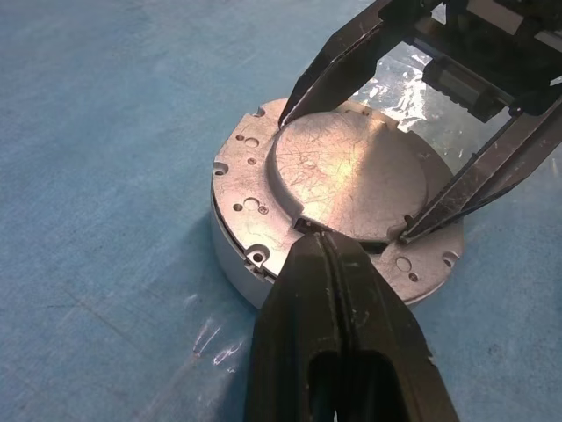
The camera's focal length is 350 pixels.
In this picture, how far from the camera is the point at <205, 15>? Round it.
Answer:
0.27 metres.
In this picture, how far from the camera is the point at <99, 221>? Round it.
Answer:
0.14 metres.
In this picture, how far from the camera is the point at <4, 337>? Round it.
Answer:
0.11 metres.
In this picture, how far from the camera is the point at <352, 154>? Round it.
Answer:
0.13 metres.
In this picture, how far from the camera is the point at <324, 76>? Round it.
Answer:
0.13 metres.
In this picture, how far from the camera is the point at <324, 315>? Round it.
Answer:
0.06 metres.
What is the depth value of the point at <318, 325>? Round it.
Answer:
0.06 metres.
